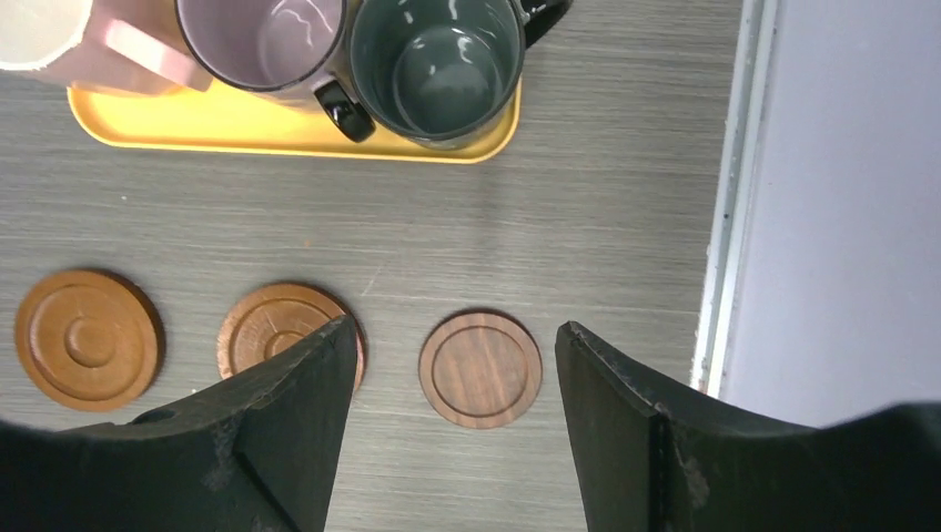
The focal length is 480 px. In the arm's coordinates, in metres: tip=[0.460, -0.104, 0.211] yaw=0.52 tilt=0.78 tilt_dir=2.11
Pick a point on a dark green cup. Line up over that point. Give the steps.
Dark green cup: pixel (436, 49)
Going straight down, the gripper lands at: (464, 270)
Offset right in the image ~ -0.018 m
Offset up in the image ~ 0.146 m
Image right, in the arm's axes = (cos(yaw), sin(yaw)) = (cos(0.52), sin(0.52)) = (0.868, 0.497)
Image up, in the arm's axes = (-sin(yaw), cos(yaw)) = (-0.497, 0.868)
Move = offset right * image right + offset up * image up = -0.018 * (0.868, 0.497) + 0.146 * (-0.497, 0.868) = (-0.088, 0.118) m
Goal = tip + move = (0.460, -0.104) + (-0.088, 0.118) = (0.372, 0.014) m
Distance to move = sqrt((-0.088)**2 + 0.118**2) = 0.147 m
Lined up before moving (within 0.02 m)? 0.147 >= 0.02, so no
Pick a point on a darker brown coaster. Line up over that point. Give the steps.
Darker brown coaster: pixel (478, 362)
Going straight down, the gripper lands at: (464, 270)
Offset right in the image ~ 0.010 m
Offset up in the image ~ -0.068 m
Image right, in the arm's axes = (cos(yaw), sin(yaw)) = (cos(0.52), sin(0.52)) = (0.868, 0.497)
Image up, in the arm's axes = (-sin(yaw), cos(yaw)) = (-0.497, 0.868)
Move = offset right * image right + offset up * image up = 0.010 * (0.868, 0.497) + (-0.068) * (-0.497, 0.868) = (0.042, -0.054) m
Goal = tip + move = (0.460, -0.104) + (0.042, -0.054) = (0.502, -0.158) m
Distance to move = sqrt(0.042**2 + (-0.054)**2) = 0.068 m
Lined up before moving (within 0.02 m)? 0.068 >= 0.02, so no
